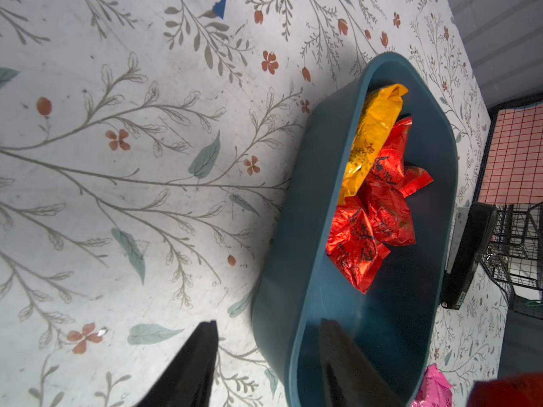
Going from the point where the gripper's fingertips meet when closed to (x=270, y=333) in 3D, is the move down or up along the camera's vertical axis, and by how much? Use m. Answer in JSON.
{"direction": "down", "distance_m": 0.026}

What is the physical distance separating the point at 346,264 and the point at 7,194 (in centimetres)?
21.6

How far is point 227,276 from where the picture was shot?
167mm

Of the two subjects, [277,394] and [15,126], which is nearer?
[15,126]

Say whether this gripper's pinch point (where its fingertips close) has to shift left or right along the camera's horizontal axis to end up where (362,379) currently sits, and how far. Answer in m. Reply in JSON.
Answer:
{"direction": "right", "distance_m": 0.028}

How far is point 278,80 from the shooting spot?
188 mm

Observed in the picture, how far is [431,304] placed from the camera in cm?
20.5

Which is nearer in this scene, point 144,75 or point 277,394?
point 144,75

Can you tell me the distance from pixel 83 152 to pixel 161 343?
0.12m

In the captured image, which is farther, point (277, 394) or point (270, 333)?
point (277, 394)

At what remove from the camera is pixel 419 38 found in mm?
318

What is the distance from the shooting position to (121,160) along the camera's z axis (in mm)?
128

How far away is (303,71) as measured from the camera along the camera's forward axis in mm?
203

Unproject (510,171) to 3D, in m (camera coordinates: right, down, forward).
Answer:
(0.433, -0.055, 0.427)

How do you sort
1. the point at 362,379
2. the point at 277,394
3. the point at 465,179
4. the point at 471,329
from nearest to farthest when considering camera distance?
the point at 362,379
the point at 277,394
the point at 465,179
the point at 471,329

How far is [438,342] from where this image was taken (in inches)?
14.82

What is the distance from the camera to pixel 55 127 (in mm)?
112

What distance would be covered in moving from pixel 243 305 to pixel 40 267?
0.12 m

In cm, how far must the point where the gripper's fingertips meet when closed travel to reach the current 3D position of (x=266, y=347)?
6.3

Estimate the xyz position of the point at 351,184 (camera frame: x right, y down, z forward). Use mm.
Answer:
(53, -12, 155)

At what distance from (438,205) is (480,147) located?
0.36 metres

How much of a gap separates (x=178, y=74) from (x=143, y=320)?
0.14m

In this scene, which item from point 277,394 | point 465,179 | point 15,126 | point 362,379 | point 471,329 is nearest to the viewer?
point 362,379

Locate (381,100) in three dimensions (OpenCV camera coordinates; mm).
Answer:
(79, -69, 167)

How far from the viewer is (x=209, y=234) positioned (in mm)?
159

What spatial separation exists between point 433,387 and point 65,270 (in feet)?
1.16

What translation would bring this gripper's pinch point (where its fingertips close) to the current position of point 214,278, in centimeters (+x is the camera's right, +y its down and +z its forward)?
(-3.8, 0.0, 6.6)
